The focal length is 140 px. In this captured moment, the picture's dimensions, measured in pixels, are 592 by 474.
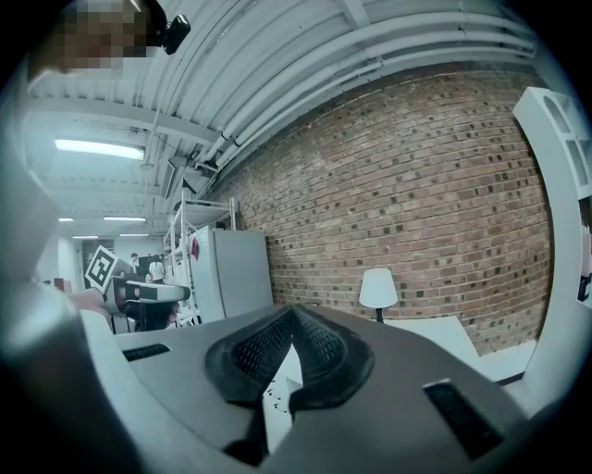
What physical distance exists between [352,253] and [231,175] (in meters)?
1.931

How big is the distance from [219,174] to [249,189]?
1062 millimetres

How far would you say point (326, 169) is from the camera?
1.014m

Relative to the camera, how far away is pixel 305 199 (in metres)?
1.129

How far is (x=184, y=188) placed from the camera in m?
1.715

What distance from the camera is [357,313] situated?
2.861 ft

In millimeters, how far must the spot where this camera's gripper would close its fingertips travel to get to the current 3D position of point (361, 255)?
892

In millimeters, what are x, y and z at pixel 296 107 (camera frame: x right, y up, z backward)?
(15, 1143, -989)

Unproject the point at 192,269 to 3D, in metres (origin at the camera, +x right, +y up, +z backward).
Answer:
(-0.925, -0.310, -1.085)

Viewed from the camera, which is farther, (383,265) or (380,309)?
(383,265)

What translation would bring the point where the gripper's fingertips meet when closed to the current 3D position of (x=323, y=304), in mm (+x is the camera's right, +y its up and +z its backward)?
(234, -492, -927)

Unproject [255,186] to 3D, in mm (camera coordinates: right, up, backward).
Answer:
(-448, 565, -1519)

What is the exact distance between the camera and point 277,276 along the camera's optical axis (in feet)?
4.339

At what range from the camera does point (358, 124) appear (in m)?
0.836

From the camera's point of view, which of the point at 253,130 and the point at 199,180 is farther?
the point at 199,180

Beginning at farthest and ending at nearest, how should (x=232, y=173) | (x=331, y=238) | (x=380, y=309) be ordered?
(x=232, y=173) > (x=331, y=238) > (x=380, y=309)

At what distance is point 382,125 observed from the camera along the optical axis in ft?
2.414

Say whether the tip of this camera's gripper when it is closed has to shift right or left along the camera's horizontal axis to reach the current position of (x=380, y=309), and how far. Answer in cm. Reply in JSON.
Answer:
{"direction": "right", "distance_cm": 50.7}

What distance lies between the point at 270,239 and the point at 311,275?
54.5 cm

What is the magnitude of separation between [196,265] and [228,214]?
2.930 ft

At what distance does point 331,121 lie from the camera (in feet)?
3.158

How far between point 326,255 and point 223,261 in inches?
30.00

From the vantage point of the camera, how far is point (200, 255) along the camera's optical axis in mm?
948

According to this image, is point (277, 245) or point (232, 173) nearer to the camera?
point (277, 245)

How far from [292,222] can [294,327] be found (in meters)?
1.126

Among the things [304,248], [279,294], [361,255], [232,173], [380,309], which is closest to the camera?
[380,309]

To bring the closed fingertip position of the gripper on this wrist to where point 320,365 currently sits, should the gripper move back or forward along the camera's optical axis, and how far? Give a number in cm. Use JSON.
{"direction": "back", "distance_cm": 4.1}
